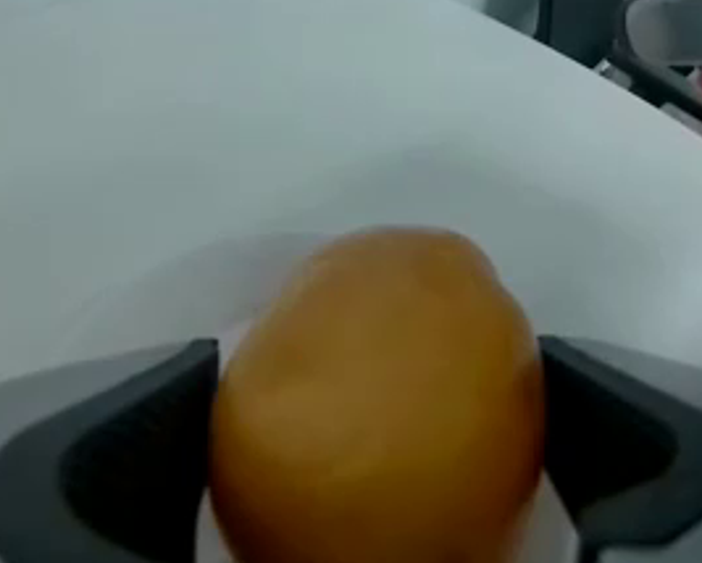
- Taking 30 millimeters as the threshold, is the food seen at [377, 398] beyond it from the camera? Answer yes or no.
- Yes
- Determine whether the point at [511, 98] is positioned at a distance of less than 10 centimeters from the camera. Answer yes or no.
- No
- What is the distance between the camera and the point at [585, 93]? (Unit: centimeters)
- Approximately 27.3 centimeters
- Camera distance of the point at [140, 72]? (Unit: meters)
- Approximately 0.208 meters
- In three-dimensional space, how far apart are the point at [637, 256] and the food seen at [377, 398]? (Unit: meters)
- Approximately 0.194 meters
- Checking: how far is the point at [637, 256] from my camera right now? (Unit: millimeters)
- Approximately 185 millimeters
